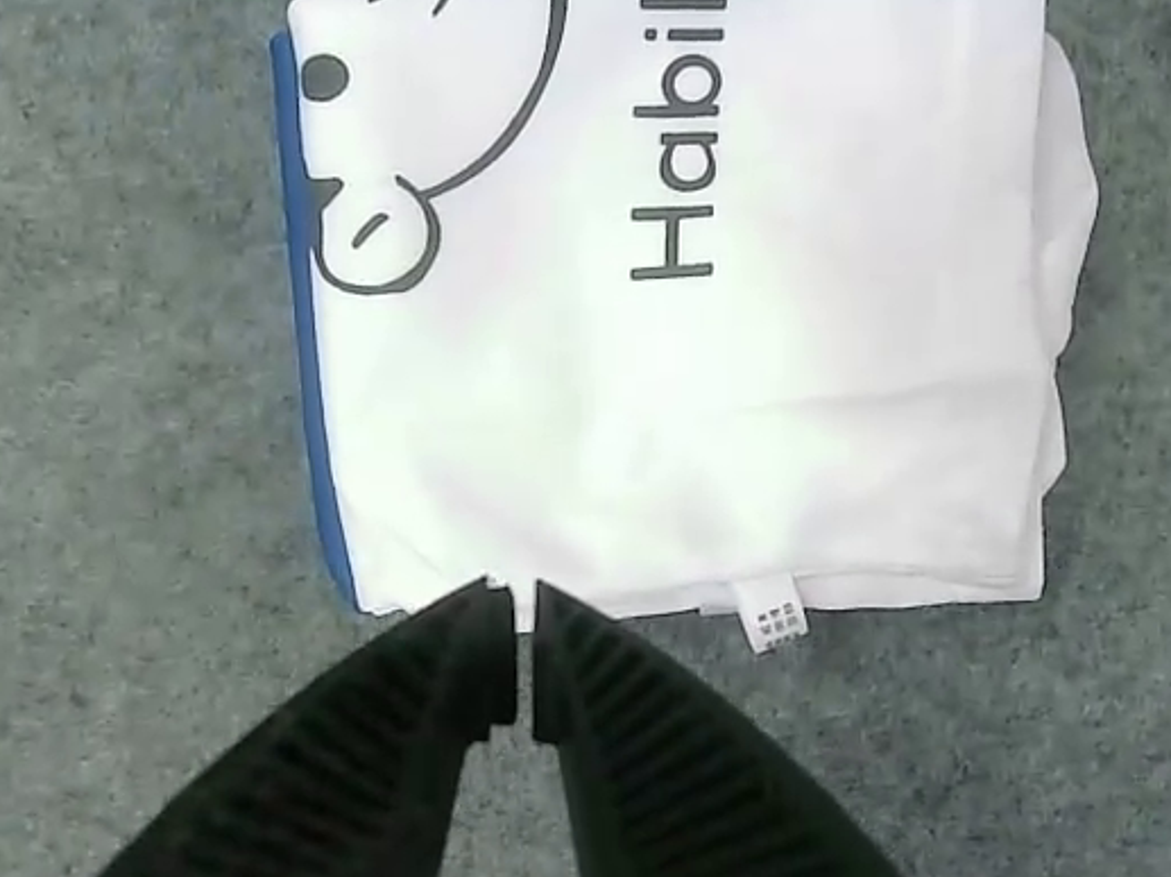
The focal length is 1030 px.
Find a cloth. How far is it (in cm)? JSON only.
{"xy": [689, 259], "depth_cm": 23.0}
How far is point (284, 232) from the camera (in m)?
0.258
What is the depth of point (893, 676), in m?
0.281
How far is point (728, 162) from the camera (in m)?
0.228
